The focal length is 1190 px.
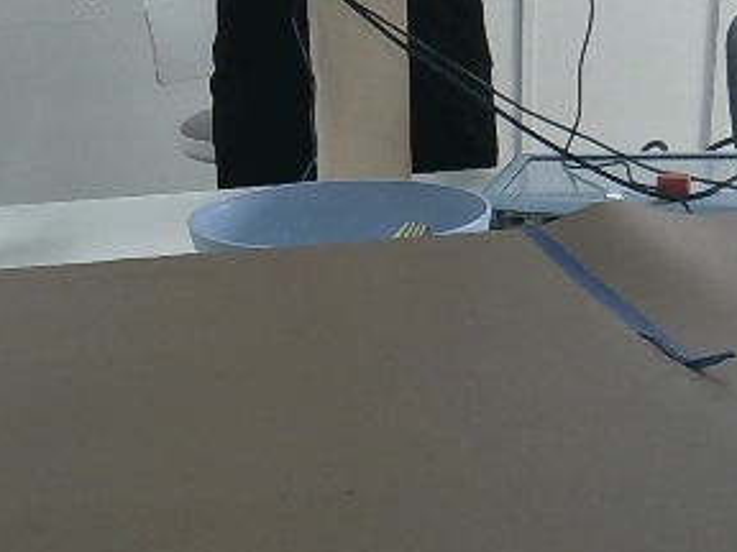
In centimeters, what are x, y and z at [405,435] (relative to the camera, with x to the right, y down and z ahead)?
(1.3, 5.7, 42.3)

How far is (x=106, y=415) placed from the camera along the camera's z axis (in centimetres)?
45.0

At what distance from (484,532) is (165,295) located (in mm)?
292

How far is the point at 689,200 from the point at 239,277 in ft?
1.785

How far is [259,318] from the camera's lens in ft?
1.832

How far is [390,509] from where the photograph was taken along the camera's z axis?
369mm

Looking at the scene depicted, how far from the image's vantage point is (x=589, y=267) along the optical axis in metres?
0.612

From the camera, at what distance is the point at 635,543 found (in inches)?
13.55

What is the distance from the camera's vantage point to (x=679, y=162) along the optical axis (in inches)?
47.65

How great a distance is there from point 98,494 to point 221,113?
120.0 cm

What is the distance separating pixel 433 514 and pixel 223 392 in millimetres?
134

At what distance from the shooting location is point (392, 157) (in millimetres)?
1263

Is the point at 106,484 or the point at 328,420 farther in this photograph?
the point at 328,420

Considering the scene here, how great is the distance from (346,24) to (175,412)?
827 millimetres

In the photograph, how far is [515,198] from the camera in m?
1.103

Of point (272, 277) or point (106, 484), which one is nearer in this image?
point (106, 484)

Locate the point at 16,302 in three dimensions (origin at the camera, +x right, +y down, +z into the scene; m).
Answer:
(-0.178, 0.013, 0.596)

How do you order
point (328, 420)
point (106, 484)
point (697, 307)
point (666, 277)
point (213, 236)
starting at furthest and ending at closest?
point (213, 236) > point (666, 277) > point (697, 307) > point (328, 420) > point (106, 484)

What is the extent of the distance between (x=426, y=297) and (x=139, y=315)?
0.138 meters

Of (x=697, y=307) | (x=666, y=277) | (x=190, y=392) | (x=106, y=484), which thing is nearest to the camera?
(x=106, y=484)

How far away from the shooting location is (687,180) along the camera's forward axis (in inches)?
41.23

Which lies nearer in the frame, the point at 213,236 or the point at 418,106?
the point at 213,236

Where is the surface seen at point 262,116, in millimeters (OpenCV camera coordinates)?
(-131, -195, 1485)
